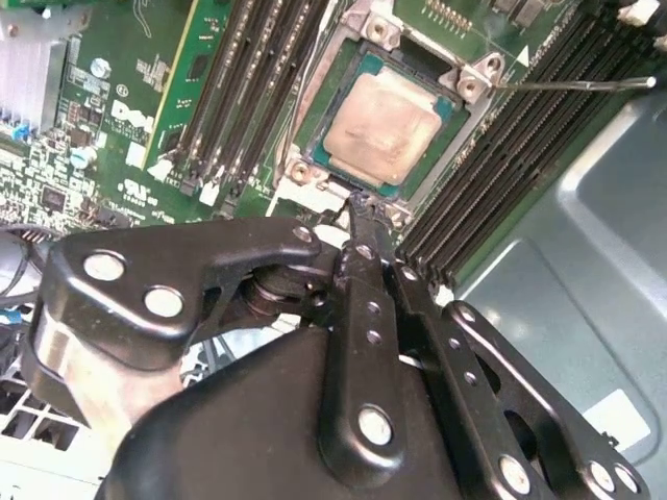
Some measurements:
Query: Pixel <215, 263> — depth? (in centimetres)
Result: 8.5 cm
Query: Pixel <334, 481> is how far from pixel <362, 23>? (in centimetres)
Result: 16.5 cm
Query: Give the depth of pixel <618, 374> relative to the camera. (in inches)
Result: 5.5 in
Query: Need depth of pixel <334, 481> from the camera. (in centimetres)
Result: 5.8 cm
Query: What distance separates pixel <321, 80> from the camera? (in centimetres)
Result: 17.9 cm
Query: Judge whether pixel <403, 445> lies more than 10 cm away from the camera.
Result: no
